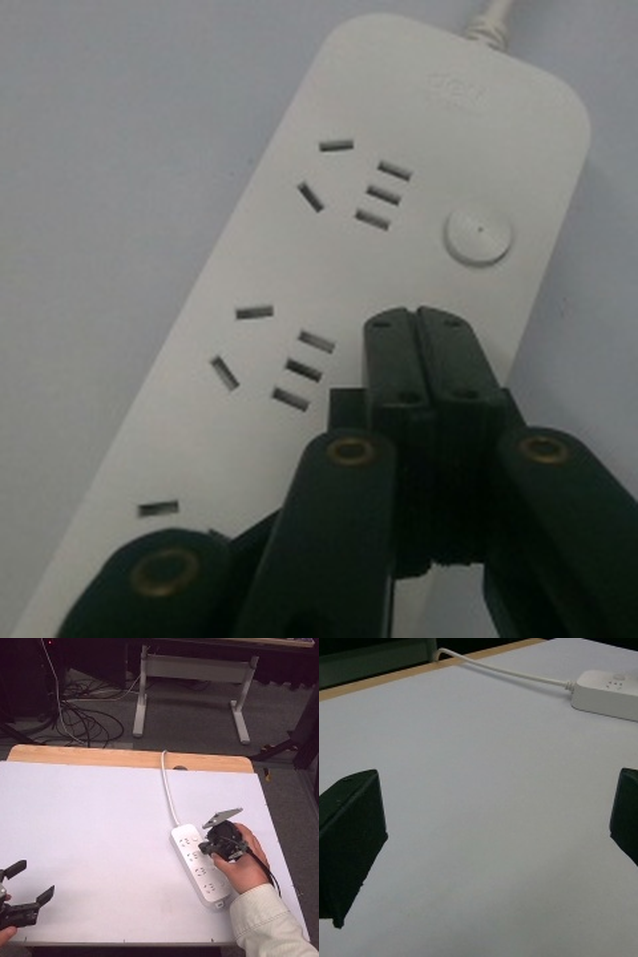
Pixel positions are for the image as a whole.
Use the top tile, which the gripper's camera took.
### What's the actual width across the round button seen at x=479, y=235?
1.5cm.

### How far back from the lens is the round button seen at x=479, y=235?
12.3cm.

